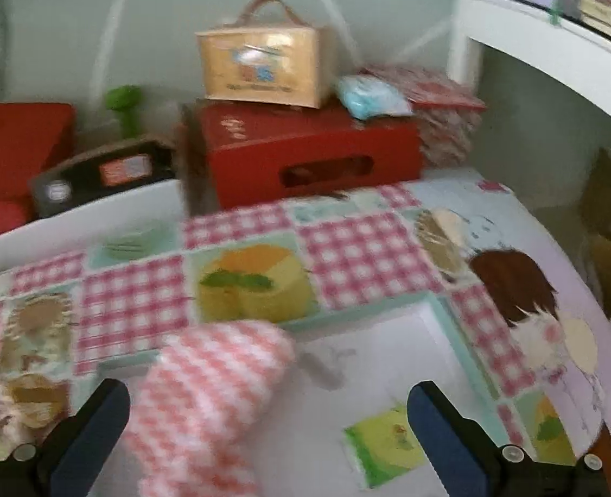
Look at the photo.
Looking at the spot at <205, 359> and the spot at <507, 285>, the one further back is the spot at <507, 285>.
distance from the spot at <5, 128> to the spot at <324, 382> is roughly 63.6 cm
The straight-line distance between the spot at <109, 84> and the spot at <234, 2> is 28.5 cm.
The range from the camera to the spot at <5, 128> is 37.6 cm.
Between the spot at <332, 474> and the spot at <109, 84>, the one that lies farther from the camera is the spot at <109, 84>.
